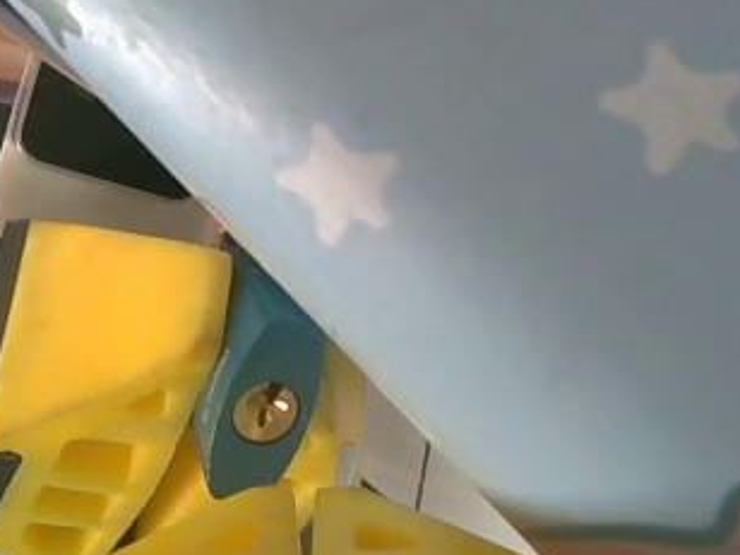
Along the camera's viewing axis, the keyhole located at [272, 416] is 124 millimetres out.
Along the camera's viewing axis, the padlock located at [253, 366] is 117 millimetres out.
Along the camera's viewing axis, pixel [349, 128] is 61 millimetres out.
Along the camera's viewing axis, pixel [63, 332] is 122 millimetres out.
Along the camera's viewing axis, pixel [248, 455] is 129 millimetres out.
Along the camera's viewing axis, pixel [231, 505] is 86 millimetres out.
